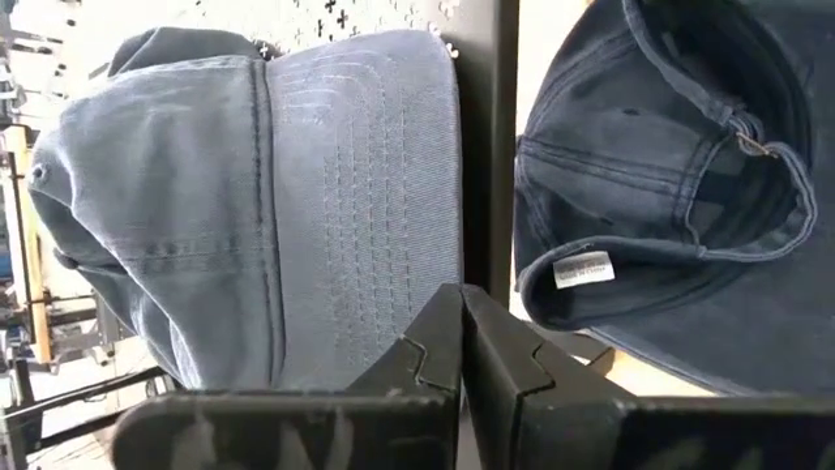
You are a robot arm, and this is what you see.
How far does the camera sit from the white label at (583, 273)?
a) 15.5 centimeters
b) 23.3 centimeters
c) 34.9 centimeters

b

